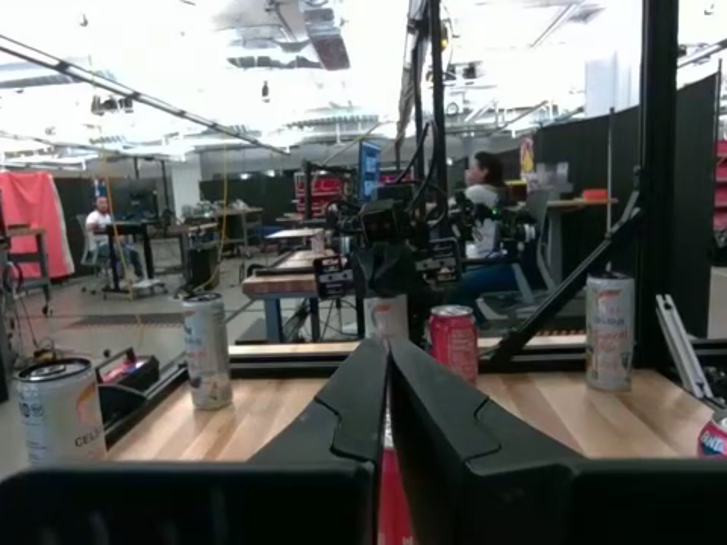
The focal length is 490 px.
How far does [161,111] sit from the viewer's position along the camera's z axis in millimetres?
5034

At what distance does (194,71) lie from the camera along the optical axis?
491.4 cm

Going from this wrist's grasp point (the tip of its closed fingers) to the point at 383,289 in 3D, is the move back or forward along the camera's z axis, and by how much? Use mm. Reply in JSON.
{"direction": "forward", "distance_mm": 450}

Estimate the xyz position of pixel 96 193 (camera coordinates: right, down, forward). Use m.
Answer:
(-2.996, -0.891, 5.352)

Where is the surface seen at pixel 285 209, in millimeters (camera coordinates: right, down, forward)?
(-848, -678, 5281)

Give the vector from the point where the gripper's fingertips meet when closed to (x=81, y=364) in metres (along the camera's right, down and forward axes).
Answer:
(-0.243, 0.057, 0.290)

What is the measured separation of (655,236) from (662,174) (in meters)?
0.087

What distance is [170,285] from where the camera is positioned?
5745 millimetres

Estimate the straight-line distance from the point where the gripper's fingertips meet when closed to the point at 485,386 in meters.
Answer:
0.637

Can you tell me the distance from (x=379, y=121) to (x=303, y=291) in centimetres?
358.7

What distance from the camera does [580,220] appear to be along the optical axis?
136.57 inches

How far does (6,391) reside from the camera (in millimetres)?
2934

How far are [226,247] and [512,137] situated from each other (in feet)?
10.829

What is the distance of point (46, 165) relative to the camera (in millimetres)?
5119

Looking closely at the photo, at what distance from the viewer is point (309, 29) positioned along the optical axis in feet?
14.451

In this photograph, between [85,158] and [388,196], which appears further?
[85,158]

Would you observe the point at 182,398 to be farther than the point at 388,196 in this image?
Yes

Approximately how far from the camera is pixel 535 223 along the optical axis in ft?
6.027

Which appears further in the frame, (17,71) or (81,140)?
(81,140)

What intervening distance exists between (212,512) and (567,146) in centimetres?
472.4

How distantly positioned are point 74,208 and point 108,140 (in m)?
0.896

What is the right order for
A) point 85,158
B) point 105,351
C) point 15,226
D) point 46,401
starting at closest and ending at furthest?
point 46,401
point 105,351
point 15,226
point 85,158

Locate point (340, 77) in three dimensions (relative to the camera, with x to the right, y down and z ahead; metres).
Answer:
(-0.241, -1.946, 4.904)

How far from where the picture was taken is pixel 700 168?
308.1 centimetres

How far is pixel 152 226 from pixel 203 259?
66.8 cm

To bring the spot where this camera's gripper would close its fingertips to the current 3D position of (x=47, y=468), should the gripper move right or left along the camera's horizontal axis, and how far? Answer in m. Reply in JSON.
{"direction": "left", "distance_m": 0.028}

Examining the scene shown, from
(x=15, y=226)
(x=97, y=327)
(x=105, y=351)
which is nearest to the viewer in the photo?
(x=105, y=351)
